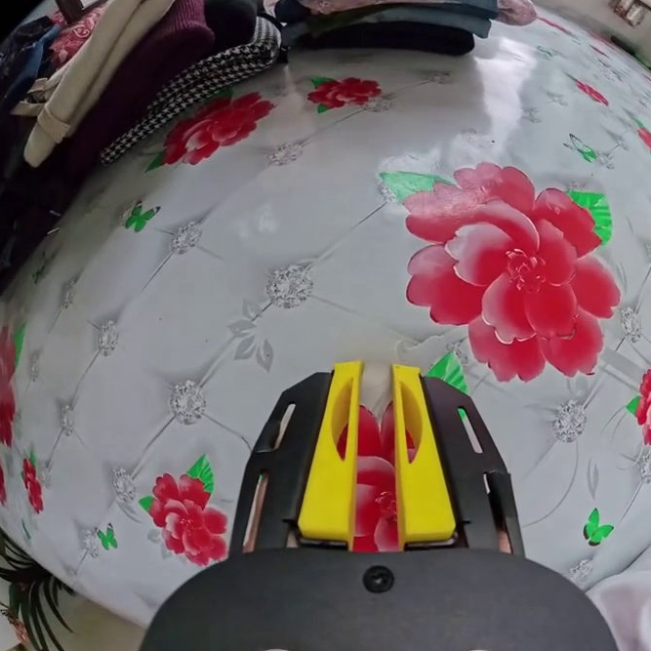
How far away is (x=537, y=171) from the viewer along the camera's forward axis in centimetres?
23.4

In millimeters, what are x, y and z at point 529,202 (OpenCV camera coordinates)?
(210, -144, 229)

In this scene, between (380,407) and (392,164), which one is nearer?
(380,407)

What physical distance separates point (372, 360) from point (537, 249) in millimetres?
199

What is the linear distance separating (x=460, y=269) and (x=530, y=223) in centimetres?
10.8

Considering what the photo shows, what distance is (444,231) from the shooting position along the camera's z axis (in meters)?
0.234

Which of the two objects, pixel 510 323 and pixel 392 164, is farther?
pixel 392 164

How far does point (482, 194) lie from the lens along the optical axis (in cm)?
23.8

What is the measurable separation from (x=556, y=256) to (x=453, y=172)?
13.9cm

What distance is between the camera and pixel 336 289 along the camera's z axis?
0.758ft

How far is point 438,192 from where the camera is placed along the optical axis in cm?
24.6

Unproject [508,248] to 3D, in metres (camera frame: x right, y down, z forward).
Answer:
(0.169, -0.080, 0.219)

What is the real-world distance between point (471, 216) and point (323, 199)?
0.146 metres

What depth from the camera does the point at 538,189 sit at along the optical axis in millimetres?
230

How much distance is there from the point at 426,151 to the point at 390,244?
13.1cm

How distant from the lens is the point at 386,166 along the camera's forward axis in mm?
262

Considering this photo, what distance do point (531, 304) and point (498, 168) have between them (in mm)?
166

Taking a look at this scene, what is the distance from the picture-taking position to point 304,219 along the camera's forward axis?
0.259m

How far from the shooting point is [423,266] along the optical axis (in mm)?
228

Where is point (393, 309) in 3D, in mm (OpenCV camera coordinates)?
(55, -14, 220)
